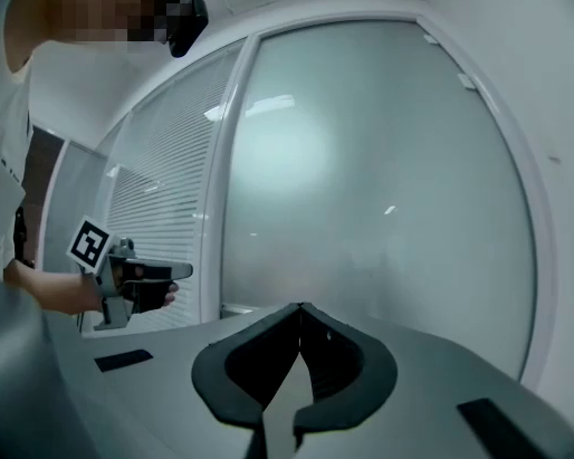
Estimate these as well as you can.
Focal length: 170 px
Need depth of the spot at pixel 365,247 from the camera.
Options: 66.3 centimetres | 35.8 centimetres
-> 35.8 centimetres
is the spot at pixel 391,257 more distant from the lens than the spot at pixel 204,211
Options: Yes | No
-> No
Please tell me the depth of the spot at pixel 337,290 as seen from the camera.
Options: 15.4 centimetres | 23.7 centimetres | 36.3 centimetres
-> 36.3 centimetres
